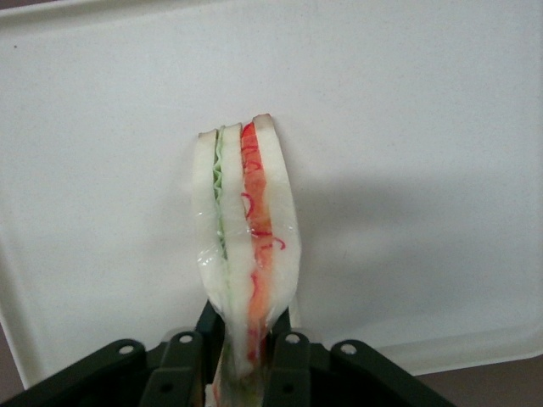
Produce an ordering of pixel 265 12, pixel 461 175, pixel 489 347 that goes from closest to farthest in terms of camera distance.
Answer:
pixel 265 12, pixel 461 175, pixel 489 347

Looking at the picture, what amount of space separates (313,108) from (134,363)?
0.16 metres

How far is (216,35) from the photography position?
192 mm

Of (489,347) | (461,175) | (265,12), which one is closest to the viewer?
(265,12)

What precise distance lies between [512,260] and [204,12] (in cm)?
25.5

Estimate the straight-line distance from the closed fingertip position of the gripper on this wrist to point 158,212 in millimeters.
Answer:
94

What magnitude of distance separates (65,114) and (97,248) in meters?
0.09

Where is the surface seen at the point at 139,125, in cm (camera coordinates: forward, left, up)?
(20.2, 8.3, 5.0)

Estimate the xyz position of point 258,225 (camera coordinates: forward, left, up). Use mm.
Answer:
(146, 7, -8)

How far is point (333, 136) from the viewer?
0.20 m

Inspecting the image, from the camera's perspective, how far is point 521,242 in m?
0.22

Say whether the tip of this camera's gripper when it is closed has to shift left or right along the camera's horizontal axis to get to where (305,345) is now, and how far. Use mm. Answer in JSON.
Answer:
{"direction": "right", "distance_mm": 23}

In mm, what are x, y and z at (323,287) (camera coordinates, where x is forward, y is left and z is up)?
(225, -34, -55)

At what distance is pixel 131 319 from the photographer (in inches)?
8.94

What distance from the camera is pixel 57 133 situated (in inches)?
7.92

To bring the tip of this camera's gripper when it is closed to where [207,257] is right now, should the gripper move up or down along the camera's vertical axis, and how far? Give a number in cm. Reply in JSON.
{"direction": "up", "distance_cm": 3.1}

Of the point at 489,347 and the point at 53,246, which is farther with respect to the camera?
the point at 489,347

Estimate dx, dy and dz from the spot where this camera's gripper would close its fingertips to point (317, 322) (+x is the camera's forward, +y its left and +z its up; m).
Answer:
(0.066, -0.043, -0.028)

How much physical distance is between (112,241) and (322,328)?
0.508 feet

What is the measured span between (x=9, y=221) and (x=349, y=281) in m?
0.23

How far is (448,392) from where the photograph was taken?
24.4 centimetres

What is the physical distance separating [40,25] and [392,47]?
0.21m

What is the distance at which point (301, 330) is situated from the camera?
228mm

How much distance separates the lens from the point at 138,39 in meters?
0.19

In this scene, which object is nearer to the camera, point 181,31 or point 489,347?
point 181,31

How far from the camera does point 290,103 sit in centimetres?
20.1
